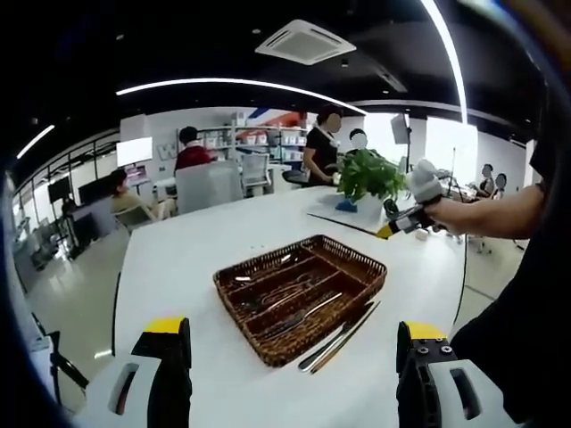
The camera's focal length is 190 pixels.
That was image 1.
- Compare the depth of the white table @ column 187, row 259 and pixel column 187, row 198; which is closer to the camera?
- The white table @ column 187, row 259
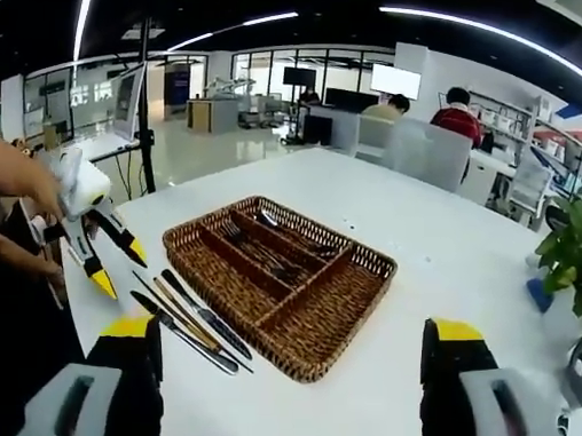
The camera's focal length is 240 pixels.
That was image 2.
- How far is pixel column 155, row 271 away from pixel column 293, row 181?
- Roughly 53.6 cm
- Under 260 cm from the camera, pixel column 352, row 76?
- No
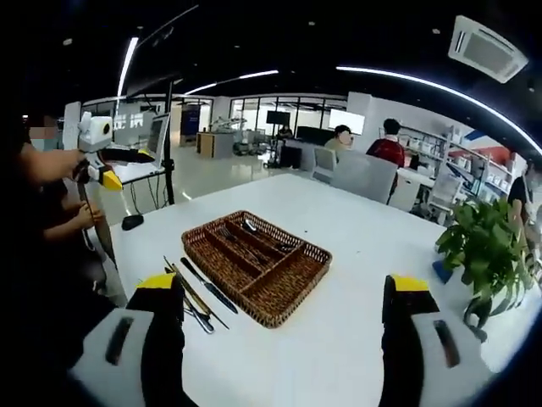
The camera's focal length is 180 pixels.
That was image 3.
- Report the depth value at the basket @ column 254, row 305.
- Roughly 28.2 cm
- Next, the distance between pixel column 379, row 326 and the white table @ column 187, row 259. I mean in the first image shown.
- Roughly 57.2 cm
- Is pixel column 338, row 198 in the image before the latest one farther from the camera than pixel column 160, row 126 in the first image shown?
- No
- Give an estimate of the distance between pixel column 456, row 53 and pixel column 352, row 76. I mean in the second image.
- Roughly 276.8 cm
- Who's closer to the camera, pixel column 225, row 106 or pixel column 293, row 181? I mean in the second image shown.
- Pixel column 293, row 181
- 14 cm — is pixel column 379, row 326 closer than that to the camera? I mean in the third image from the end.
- No
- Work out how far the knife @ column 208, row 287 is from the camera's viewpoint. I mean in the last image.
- Roughly 35.6 cm
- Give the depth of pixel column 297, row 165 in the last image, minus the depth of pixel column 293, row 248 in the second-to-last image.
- 456.7 cm
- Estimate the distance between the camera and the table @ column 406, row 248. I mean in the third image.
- Roughly 56.5 cm
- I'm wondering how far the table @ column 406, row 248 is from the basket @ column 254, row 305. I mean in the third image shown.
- Roughly 61.8 cm
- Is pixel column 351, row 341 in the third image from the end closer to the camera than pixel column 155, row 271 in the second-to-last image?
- Yes
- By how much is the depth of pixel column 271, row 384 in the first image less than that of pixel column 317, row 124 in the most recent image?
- 590.5 cm
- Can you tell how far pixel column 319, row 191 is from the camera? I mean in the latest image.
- Roughly 105.6 cm
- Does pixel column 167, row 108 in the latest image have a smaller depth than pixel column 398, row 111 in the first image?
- Yes
